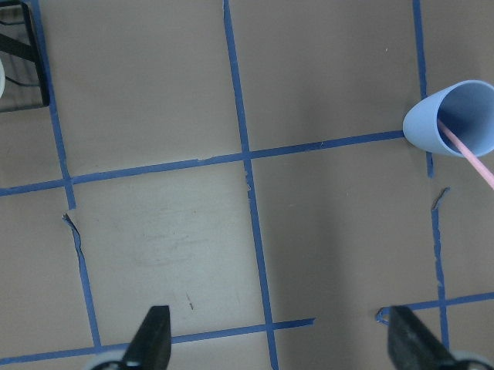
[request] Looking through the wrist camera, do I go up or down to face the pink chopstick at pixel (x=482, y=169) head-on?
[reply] Up.
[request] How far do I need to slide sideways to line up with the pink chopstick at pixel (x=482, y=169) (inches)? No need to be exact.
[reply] 9 in to the right.
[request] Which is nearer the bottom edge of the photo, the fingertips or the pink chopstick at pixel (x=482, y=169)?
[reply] The fingertips.
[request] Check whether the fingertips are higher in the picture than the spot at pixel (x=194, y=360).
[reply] Yes.
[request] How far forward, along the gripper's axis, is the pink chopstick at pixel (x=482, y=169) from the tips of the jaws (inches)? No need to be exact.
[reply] 8 in.
